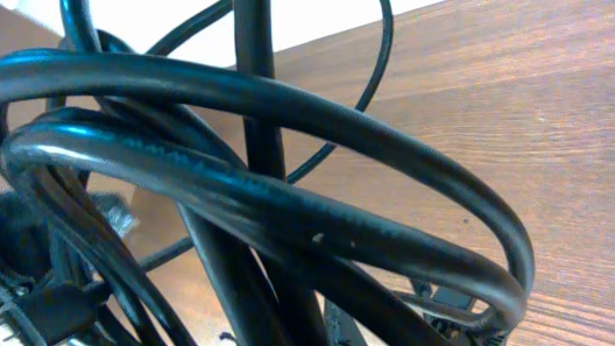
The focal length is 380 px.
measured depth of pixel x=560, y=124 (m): 0.40
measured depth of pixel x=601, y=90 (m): 0.38
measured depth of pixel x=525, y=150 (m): 0.41
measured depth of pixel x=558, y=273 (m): 0.36
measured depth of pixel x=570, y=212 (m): 0.37
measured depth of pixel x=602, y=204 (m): 0.35
